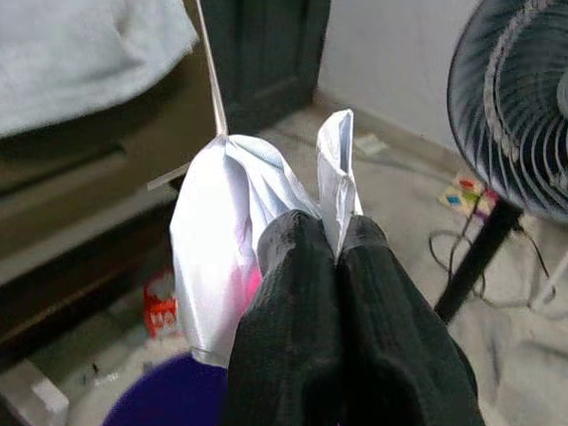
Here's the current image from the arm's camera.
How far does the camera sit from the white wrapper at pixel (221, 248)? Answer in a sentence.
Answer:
Seen from the camera, the white wrapper at pixel (221, 248) lies at a depth of 11.7 cm.
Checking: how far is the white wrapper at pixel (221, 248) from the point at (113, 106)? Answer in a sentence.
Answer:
The estimated distance from the point at (113, 106) to the white wrapper at pixel (221, 248) is 28.6 cm.
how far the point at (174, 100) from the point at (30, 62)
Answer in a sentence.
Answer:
The segment joining the point at (174, 100) and the point at (30, 62) has a length of 13.4 cm.
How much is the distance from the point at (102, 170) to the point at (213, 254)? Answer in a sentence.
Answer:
Between the point at (102, 170) and the point at (213, 254), the distance is 29.9 cm.
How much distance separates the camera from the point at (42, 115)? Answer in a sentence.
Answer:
The distance from the camera to the point at (42, 115) is 29.0 cm.
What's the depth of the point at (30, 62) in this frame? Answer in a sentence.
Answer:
The point at (30, 62) appears at a camera distance of 28.3 cm.
